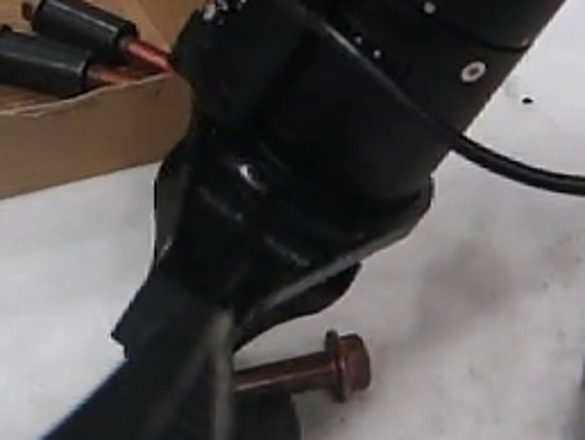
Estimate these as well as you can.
Is point column 375, row 425 less than 5 inches away from where the picture was taken?
A. Yes
B. No
B

What distance is there between point column 291, row 112 and point column 413, row 150?
A. 1.2 inches
B. 1.8 inches
A

Tell me how far into the scene point column 413, row 150 sits, measured from the camera.
A. 10.0 inches
B. 4.9 inches
A

Tell me the distance from the viewpoint to point column 420, row 293.
A. 13.9 inches
B. 23.6 inches
A

How much farther away does point column 506, row 275 sit than point column 447, row 64?
A. 2.5 inches
B. 4.9 inches
C. 1.2 inches
B

Where along the depth axis is point column 450, row 436, counting from the camera?
A. 12.4 inches
B. 6.5 inches
C. 23.7 inches
D. 3.4 inches
A

